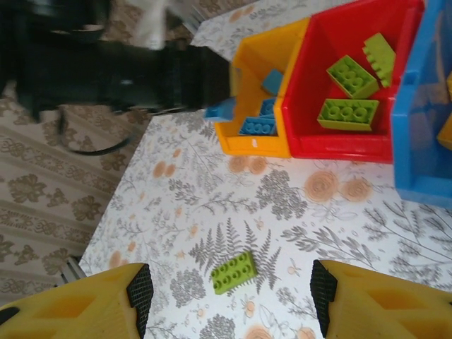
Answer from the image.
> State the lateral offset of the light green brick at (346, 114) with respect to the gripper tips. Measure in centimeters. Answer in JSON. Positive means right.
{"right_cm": 14.3}
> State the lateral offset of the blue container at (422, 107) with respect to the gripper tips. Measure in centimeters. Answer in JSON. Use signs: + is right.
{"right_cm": 15.1}
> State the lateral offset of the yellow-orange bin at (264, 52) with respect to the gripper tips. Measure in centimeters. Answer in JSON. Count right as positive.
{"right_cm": 5.9}
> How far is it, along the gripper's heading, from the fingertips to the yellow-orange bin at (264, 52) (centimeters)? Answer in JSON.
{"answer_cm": 39.5}
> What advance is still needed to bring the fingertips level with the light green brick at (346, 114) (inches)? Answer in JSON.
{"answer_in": 10.1}
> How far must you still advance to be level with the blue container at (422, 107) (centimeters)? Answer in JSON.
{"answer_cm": 14.1}
